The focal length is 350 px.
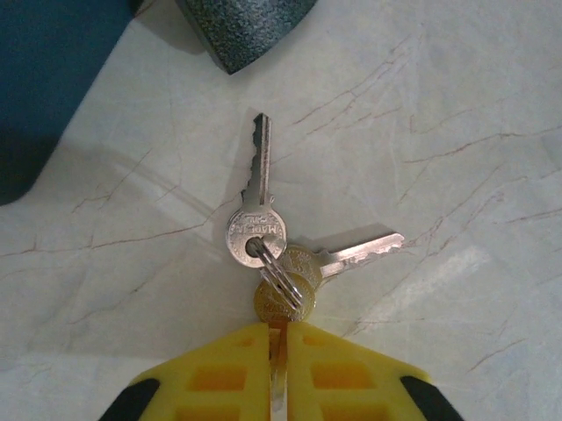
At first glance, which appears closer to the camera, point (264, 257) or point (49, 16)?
point (49, 16)

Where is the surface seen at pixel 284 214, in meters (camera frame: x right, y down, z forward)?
(0.002, 0.001, 0.093)

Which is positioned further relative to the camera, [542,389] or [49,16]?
[542,389]

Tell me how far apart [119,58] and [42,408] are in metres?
0.10

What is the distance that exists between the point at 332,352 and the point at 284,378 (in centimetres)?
2.7

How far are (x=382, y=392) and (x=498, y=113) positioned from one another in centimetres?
8.0

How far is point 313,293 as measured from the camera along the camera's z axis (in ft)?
0.30

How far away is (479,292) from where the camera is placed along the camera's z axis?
0.314ft

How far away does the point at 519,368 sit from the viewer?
9.7 centimetres

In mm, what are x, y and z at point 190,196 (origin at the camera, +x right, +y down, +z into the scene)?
(-23, -4, 92)

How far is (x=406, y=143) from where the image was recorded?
0.305ft

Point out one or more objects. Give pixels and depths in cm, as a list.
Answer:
- marble-look table [457,105]: 9.3 cm
- key [260,189]: 9.2 cm

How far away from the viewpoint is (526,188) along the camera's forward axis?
0.10 m

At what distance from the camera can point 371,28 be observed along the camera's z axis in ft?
0.30

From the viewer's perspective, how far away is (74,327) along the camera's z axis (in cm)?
9.2

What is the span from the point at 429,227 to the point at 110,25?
9.7cm

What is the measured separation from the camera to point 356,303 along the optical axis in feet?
0.31
